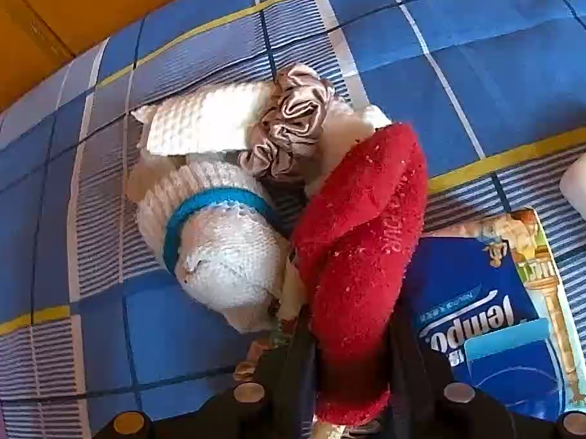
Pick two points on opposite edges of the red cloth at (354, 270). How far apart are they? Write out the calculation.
True span ≈ 3.0 cm
Edges: (295, 259), (401, 280)
Span in pixels = sqrt((401 - 295)^2 + (280 - 259)^2) = 108 px
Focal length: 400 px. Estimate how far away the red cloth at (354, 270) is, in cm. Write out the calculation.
Distance from the camera = focal length * true span / span in pixels = 400 * 3.0 / 108 = 11.1 cm
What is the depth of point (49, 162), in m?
0.213
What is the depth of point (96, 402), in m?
0.142
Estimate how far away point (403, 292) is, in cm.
11.8
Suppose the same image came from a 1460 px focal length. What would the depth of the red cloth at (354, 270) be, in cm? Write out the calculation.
Distance from the camera = focal length * true span / span in pixels = 1460 * 3.0 / 108 = 40.6 cm
